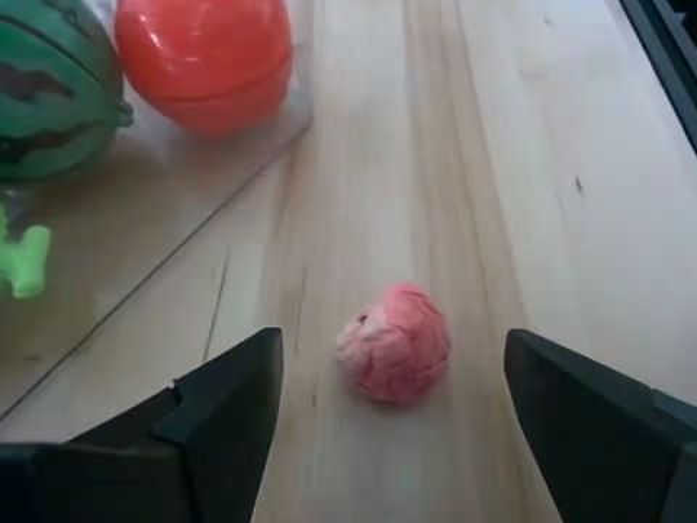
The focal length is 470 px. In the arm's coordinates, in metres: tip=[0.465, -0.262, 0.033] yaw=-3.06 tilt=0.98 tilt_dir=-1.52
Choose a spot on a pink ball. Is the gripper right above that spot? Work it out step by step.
Pink ball: pixel (392, 343)
Going straight down, the gripper lands at: (395, 348)
Error right in the picture ≈ -0.001 m
Error up in the picture ≈ 0.001 m
Picture right, in the arm's axes = (cos(yaw), sin(yaw)) = (cos(-3.06), sin(-3.06)) = (-0.997, -0.082)
Picture up, in the arm's axes = (-sin(yaw), cos(yaw)) = (0.082, -0.997)
Move = error right * picture right + error up * picture up = -0.001 * (-0.997, -0.082) + 0.001 * (0.082, -0.997) = (0.001, -0.001) m
Target = tip + move = (0.465, -0.262) + (0.001, -0.001) = (0.466, -0.263) m
Length of the move = sqrt(0.001^2 + (-0.001)^2) = 0.001 m
Lined up (within 0.02 m)? 0.001 < 0.02, so yes
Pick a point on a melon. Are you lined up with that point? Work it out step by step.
Melon: pixel (7, 87)
Going straight down, the gripper lands at: (395, 348)
Error right in the picture ≈ -0.093 m
Error up in the picture ≈ 0.049 m
Picture right, in the arm's axes = (cos(yaw), sin(yaw)) = (cos(-3.06), sin(-3.06)) = (-0.997, -0.082)
Picture up, in the arm's axes = (-sin(yaw), cos(yaw)) = (0.082, -0.997)
Move = error right * picture right + error up * picture up = -0.093 * (-0.997, -0.082) + 0.049 * (0.082, -0.997) = (0.097, -0.041) m
Target = tip + move = (0.465, -0.262) + (0.097, -0.041) = (0.562, -0.303) m
Length of the move = sqrt(0.097^2 + (-0.041)^2) = 0.105 m
Lined up (within 0.02 m)? 0.105 >= 0.02, so no
